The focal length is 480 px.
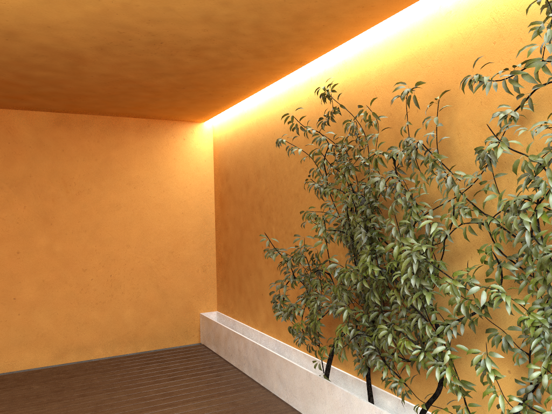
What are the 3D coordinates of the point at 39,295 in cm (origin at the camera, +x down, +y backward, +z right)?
(103, -559, -277)

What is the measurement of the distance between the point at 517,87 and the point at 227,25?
193 centimetres

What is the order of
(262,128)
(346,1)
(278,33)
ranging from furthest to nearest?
(262,128) > (278,33) > (346,1)

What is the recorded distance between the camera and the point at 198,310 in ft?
21.2

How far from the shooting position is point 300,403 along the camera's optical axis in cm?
409

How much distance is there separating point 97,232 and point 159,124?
160cm

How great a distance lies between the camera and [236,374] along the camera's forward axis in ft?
16.8

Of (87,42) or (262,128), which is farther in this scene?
(262,128)

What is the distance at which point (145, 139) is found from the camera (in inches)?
244

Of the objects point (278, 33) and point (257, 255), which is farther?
point (257, 255)

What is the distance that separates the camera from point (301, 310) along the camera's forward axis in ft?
12.1

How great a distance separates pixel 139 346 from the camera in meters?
6.10

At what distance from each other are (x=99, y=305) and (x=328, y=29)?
14.3ft

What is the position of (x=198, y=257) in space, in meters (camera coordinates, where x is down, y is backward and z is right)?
(0.68, -6.49, -1.06)

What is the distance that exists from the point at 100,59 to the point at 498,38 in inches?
115

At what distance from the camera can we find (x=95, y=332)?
5.86 meters

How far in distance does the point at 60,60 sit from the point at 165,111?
1.98 metres

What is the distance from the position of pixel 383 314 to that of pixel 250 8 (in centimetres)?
218

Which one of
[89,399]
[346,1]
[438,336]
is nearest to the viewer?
[438,336]

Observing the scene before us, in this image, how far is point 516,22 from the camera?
2.51 meters

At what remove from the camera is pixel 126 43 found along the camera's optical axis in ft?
11.6

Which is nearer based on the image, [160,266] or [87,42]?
[87,42]

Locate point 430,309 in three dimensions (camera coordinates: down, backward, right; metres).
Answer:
(0.59, -2.75, 0.89)
